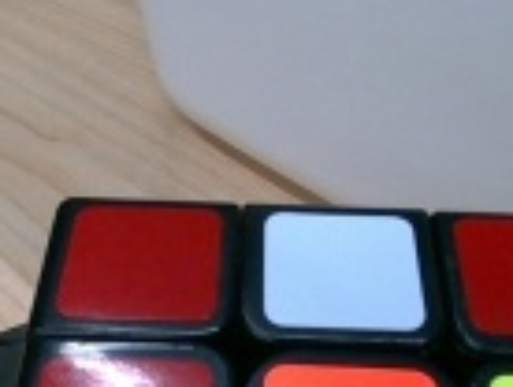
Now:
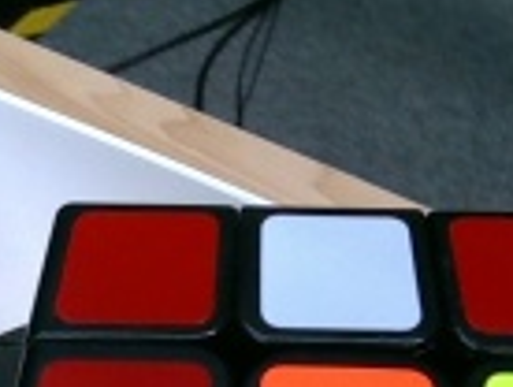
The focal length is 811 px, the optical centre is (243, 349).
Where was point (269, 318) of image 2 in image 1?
moved
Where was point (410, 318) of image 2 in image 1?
moved
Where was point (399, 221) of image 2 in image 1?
on the gripper
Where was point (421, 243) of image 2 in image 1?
on the gripper
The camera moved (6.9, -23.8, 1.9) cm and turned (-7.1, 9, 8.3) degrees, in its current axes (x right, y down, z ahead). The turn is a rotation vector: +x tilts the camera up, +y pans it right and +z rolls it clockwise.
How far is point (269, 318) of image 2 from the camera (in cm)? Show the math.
Same point in image 1: it moved, so can't triangulate
Depth ~ 8.1 cm
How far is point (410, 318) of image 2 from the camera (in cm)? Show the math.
Same point in image 1: it moved, so can't triangulate
Depth ~ 8.1 cm
